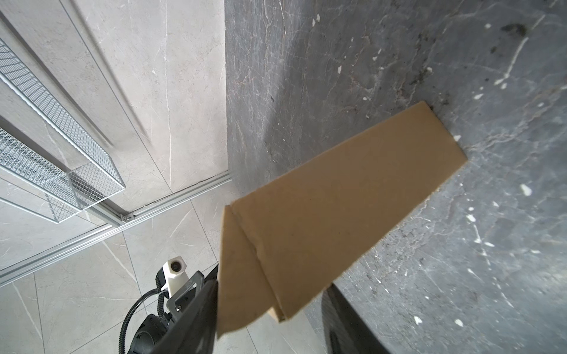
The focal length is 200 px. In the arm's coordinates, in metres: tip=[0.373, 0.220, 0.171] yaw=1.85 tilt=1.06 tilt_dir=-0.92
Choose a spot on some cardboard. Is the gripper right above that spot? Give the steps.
Cardboard: pixel (317, 227)
Going straight down, the gripper lands at: (444, 168)
Offset right in the picture ≈ -0.005 m
Offset up in the picture ≈ 0.019 m, ignoring height (the point only appears below the landing spot because of the viewpoint)
Picture right, in the arm's axes = (cos(yaw), sin(yaw)) = (cos(1.85), sin(1.85)) = (-0.276, 0.961)
Picture up, in the arm's axes = (-sin(yaw), cos(yaw)) = (-0.961, -0.276)
Move = offset right · picture right + offset up · picture up = -0.005 · (-0.276, 0.961) + 0.019 · (-0.961, -0.276) = (-0.017, -0.010) m
Target = tip + move = (0.373, 0.220) + (-0.017, -0.010) = (0.356, 0.210) m
Distance to move = √((-0.017)² + (-0.010)²) = 0.01972 m
Lined up (within 0.02 m)? 0.01972 < 0.02, so yes
